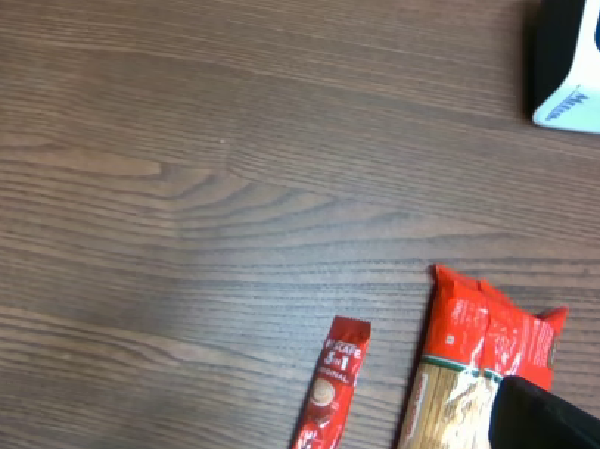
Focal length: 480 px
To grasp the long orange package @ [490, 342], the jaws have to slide right.
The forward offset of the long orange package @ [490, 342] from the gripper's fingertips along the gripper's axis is 7 inches.
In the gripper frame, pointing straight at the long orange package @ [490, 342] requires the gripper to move down.
